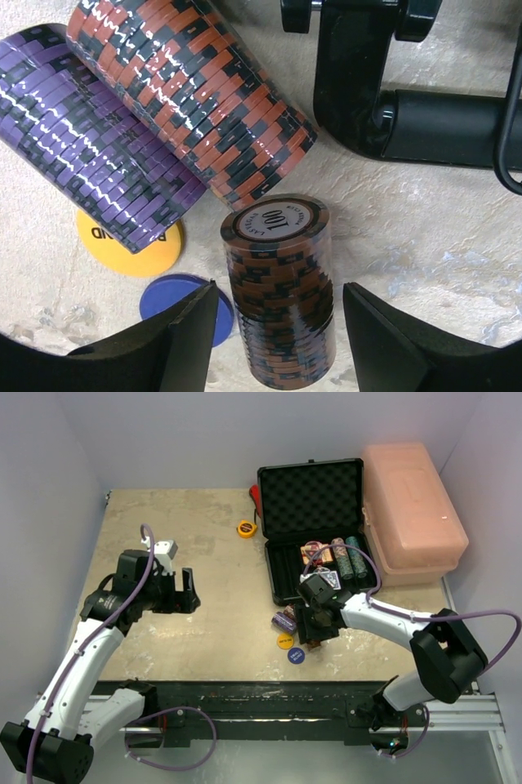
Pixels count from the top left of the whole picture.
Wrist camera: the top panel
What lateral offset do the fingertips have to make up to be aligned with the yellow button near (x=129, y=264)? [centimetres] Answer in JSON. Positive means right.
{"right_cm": -7}
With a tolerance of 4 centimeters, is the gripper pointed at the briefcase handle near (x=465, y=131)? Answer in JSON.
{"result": false}
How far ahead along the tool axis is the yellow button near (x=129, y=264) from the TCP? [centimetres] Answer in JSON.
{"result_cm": 2}
